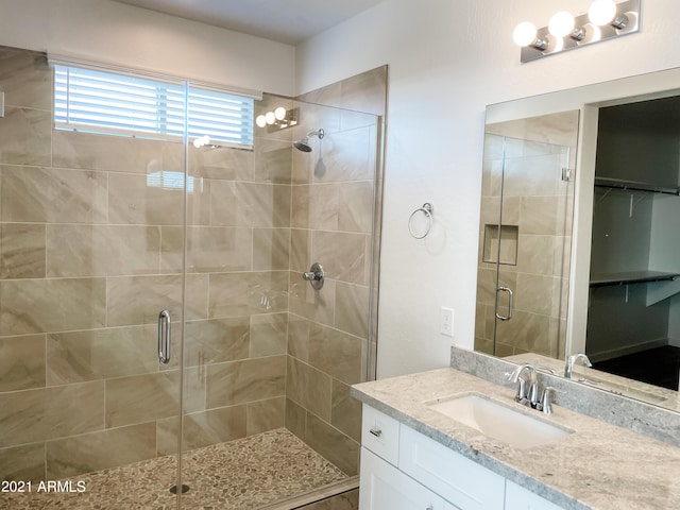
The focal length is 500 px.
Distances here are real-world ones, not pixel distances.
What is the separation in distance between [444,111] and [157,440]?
2.46m

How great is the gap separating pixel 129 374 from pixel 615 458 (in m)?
2.52

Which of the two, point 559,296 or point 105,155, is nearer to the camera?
point 559,296

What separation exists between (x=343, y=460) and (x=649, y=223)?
2.04 m

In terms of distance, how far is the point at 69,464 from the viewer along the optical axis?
2.77 m

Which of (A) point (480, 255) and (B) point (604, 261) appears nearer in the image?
(B) point (604, 261)

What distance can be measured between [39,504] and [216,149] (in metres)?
2.03

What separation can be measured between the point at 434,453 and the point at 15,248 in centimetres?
230

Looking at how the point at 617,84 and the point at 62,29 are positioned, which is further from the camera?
the point at 62,29

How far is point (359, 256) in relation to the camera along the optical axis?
9.07 feet

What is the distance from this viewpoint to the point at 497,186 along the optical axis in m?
2.03

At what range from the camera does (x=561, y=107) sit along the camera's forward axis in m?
1.80

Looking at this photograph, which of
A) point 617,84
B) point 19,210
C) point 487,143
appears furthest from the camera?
point 19,210

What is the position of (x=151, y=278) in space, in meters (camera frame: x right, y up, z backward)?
(-1.08, -0.14, -2.84)

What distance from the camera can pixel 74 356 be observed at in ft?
9.05

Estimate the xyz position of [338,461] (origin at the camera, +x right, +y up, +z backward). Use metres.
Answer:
(-0.01, -1.20, -2.88)

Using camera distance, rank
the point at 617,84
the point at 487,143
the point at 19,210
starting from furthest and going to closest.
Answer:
the point at 19,210, the point at 487,143, the point at 617,84

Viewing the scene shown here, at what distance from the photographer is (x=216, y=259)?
2693 mm

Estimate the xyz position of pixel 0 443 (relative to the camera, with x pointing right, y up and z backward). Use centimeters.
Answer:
(-179, -99, -262)

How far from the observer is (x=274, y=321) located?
120 inches

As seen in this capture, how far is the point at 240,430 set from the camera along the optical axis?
2.95 metres

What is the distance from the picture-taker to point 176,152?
271cm

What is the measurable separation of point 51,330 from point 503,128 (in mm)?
2502
